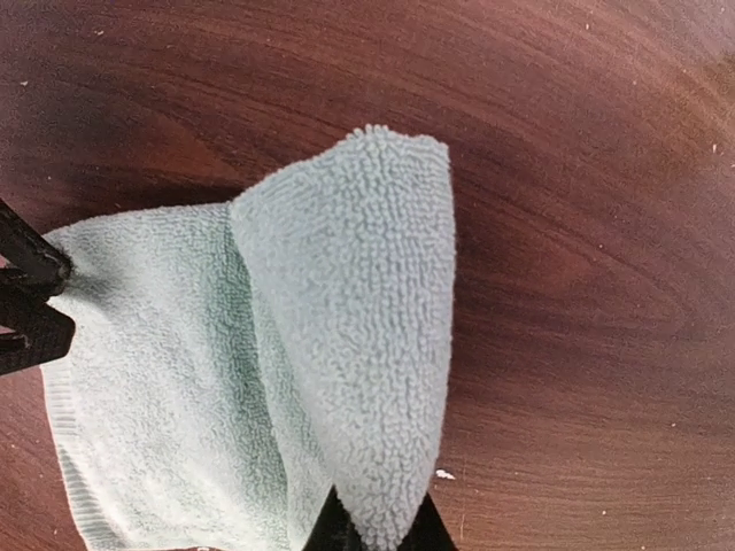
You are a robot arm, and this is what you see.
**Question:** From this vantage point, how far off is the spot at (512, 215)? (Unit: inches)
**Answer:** 5.7 in

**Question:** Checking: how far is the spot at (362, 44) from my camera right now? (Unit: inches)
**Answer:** 5.5 in

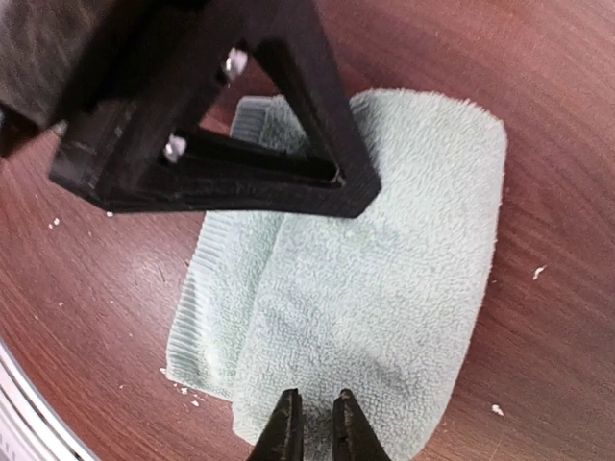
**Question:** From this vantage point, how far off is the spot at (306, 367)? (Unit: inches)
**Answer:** 4.0 in

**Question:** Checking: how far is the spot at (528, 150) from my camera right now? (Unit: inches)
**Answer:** 5.1 in

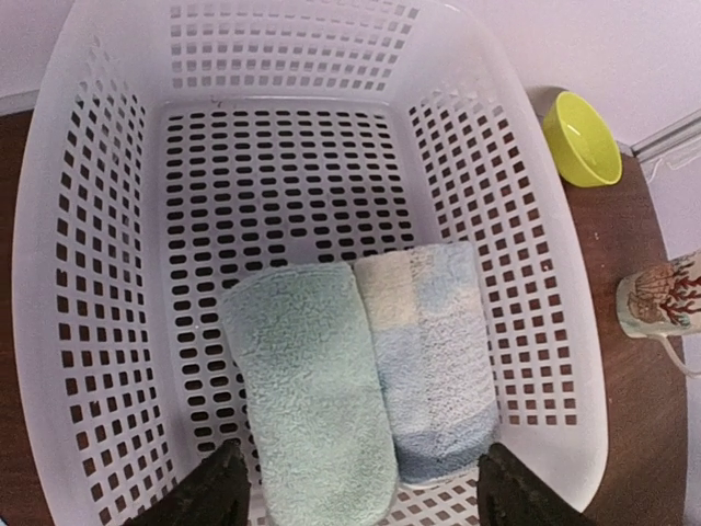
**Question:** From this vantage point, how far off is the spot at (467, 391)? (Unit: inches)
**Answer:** 7.5 in

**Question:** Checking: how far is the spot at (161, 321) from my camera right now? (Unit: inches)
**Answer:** 7.4 in

